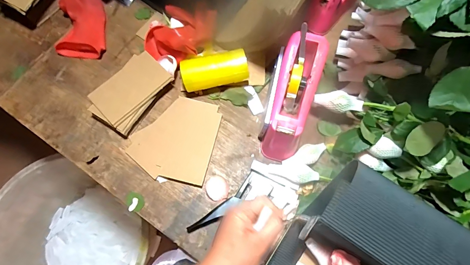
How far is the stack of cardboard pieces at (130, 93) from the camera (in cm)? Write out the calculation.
Endpoints: (154, 59), (102, 120)
True size ≈ 15.0 cm
Size in the image = √((154 − 102)² + (120 − 59)²) = 80 px
Focal length ≈ 280 px
Depth = focal length × true size / size in the image = 280 × 15.0 / 80 = 52.5 cm
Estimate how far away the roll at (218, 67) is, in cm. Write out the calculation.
Endpoints: (180, 76), (247, 62)
True size ≈ 12.6 cm
Size in the image = √((247 − 180)² + (76 − 62)²) = 68 px
Depth = focal length × true size / size in the image = 280 × 12.6 / 68 = 51.9 cm
